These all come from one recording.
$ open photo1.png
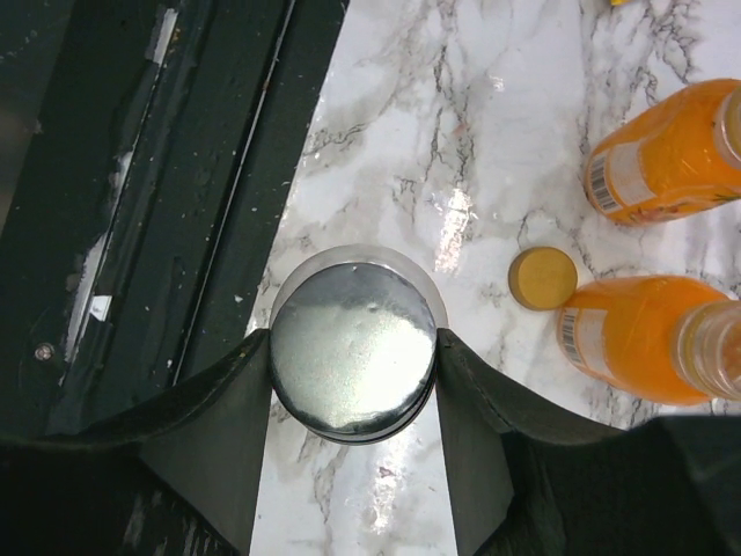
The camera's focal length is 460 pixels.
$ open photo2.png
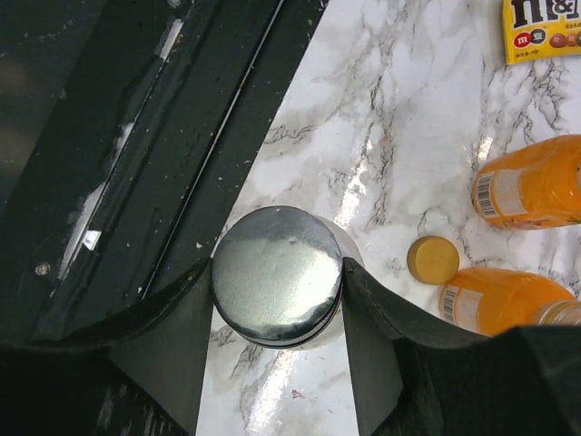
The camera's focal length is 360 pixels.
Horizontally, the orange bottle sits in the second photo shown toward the right.
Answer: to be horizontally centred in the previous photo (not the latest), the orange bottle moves left.
